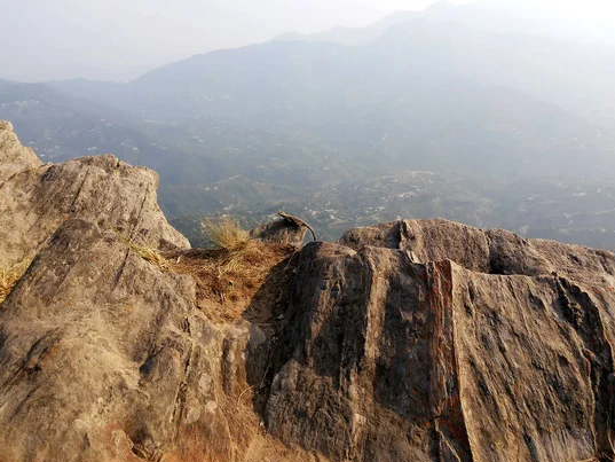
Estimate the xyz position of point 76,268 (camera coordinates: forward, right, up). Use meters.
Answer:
(8.22, -4.87, -0.80)

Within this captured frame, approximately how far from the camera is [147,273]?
339 inches

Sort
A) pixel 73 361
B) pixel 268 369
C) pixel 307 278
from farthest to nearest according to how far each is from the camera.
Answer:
1. pixel 307 278
2. pixel 268 369
3. pixel 73 361

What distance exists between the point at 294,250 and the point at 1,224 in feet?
32.2

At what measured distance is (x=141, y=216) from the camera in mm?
16295

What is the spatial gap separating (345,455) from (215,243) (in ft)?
24.4

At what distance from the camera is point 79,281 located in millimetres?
8097

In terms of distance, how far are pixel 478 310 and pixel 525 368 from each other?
4.42 ft

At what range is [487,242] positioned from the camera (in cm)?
1130

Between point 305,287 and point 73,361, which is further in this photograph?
point 305,287

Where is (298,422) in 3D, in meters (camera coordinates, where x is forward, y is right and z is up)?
(7.09, -0.16, -3.49)

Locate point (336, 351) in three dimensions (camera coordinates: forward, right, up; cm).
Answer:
(782, 59, -244)

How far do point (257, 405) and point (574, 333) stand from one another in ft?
21.7

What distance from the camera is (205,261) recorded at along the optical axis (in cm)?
1177

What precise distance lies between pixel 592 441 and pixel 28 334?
33.2 feet

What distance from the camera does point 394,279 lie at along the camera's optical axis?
8.54m

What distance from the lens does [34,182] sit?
14732 millimetres

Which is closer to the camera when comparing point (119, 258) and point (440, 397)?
point (440, 397)

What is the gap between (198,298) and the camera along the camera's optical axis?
9570 millimetres

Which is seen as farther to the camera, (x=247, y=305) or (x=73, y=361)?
(x=247, y=305)

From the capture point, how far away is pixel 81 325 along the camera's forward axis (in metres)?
7.23

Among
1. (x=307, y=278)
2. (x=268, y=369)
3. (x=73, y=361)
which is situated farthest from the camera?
(x=307, y=278)

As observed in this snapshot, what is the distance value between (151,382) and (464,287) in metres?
6.47
